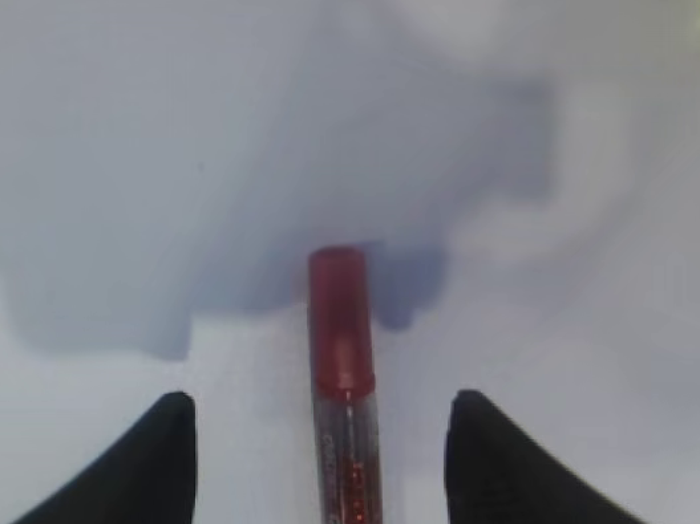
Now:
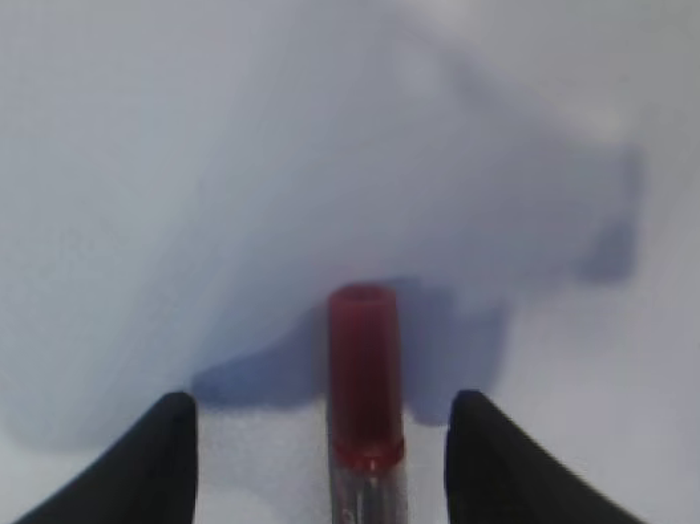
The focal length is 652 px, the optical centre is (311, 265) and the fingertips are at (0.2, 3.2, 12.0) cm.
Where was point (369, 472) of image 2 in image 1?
[346, 402]
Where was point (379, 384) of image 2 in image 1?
[351, 328]
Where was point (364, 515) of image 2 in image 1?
[342, 437]
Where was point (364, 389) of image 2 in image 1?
[339, 332]
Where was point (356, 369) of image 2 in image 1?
[332, 316]
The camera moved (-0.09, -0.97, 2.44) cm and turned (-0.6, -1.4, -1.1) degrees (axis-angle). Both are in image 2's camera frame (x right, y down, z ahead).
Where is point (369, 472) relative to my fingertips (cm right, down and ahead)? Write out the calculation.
Match in image 1: (346, 402)
Lens distortion: small
Corrected for the turn = (346, 402) rotated by (0.6, 1.4, 1.1) degrees = (359, 396)
Parallax in y = 396 - 472 = -76 px
Pixels from centre = 396 - 265 = 131 px
Depth = (focal length * move down - pixels from centre * move ahead) / parallax = (652 * (-0.97) - 131 * 2.44) / (-76) = (-632.44 - 319.64) / (-76) = -952.08 / (-76) = 12.5 cm
Right of the camera = (x - centre x) * depth / focal length = (369 - 311) * 12.5 / 652 = 1.1 cm
Down from the camera = (y - centre y) * depth / focal length = (472 - 265) * 12.5 / 652 = 4.0 cm
Offset = (right, down, depth) - fingertips = (1.1, 4.0, 12.5) - (0.2, 3.2, 12.0) = (0.9, 0.8, 0.5) cm
Between the fingers? yes
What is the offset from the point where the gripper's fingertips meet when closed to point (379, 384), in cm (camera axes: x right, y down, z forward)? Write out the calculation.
Match in image 1: (351, 328)
Lens distortion: small
Corrected for the turn = (351, 328) rotated by (0.6, 1.4, 1.1) degrees = (366, 322)
Parallax in y = 322 - 384 = -62 px
Pixels from centre = 322 - 265 = 57 px
Depth = (focal length * move down - pixels from centre * move ahead) / parallax = (652 * (-0.97) - 57 * 2.44) / (-62) = (-632.44 - 139.08) / (-62) = -771.52 / (-62) = 12.4 cm
Right of the camera = (x - centre x) * depth / focal length = (379 - 311) * 12.4 / 652 = 1.3 cm
Down from the camera = (y - centre y) * depth / focal length = (384 - 265) * 12.4 / 652 = 2.3 cm
Offset = (right, down, depth) - fingertips = (1.3, 2.3, 12.4) - (0.2, 3.2, 12.0) = (1.1, -0.9, 0.4) cm
Between the fingers? maybe
